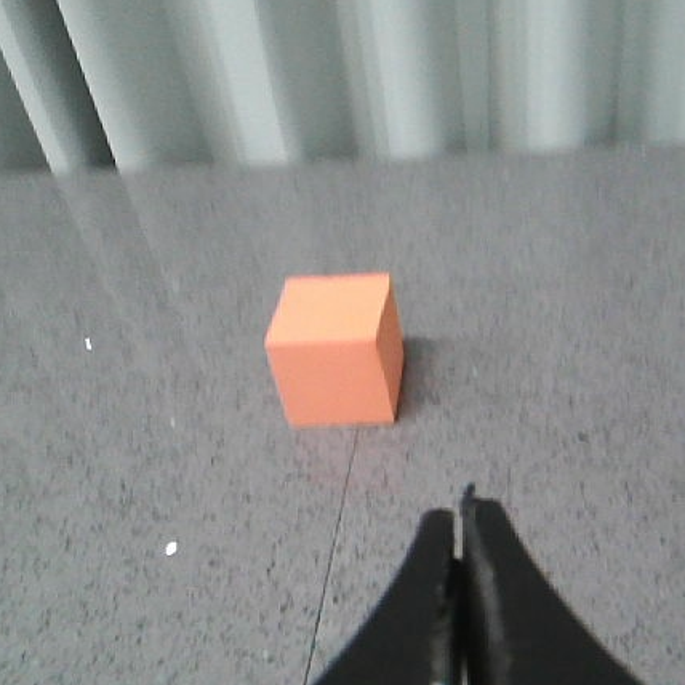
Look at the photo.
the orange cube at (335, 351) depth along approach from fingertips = 0.28 m
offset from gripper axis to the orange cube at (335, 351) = left: 0.06 m, down: 0.07 m
